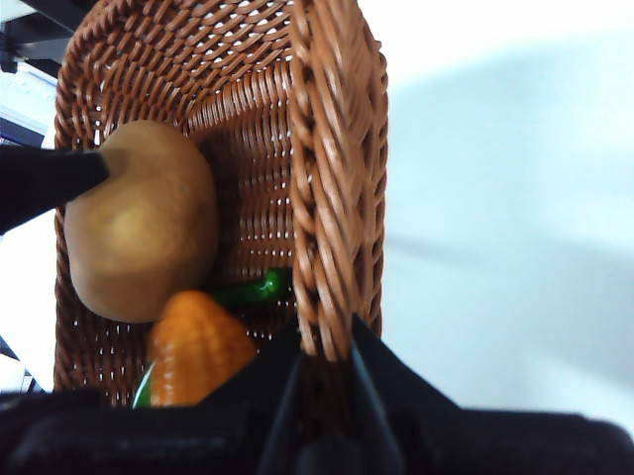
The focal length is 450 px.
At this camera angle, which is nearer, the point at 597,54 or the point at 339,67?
the point at 339,67

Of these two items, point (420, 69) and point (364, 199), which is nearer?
point (364, 199)

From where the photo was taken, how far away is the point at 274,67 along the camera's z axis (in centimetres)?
21.0

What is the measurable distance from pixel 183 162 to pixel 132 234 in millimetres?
41

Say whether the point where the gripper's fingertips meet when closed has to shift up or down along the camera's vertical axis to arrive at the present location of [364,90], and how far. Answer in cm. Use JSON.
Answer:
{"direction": "up", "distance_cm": 7.1}

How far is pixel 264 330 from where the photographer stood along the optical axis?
20.7 centimetres

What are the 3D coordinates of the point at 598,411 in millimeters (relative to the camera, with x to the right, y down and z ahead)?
(139, 89, 228)

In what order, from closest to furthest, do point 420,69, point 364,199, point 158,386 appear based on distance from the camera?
point 364,199 < point 158,386 < point 420,69

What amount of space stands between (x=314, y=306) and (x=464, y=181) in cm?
22.6

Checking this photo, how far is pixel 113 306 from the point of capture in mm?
191

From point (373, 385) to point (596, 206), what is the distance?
0.732ft

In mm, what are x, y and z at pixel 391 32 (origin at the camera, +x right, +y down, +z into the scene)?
(57, -174, 381)

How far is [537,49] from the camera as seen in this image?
0.299 m

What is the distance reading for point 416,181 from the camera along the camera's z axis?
326 mm

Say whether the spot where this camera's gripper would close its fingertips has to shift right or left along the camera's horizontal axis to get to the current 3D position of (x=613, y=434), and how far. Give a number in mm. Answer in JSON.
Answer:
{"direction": "right", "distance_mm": 35}

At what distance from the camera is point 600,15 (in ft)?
0.920

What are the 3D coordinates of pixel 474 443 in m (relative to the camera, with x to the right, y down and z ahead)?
(0.018, 0.025, 0.054)

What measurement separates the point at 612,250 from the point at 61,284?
28.8cm

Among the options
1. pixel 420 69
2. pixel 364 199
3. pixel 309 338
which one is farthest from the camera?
pixel 420 69

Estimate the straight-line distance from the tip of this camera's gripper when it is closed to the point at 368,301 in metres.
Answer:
0.020

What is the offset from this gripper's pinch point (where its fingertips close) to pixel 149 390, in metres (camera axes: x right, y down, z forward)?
(-0.067, 0.028, 0.046)

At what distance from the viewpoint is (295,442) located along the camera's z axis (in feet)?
0.354

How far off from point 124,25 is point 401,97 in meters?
0.211

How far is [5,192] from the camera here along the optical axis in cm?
16.4

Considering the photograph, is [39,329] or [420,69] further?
[39,329]

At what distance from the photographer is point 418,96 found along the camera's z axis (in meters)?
0.346

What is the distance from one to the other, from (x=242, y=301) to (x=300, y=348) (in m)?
0.107
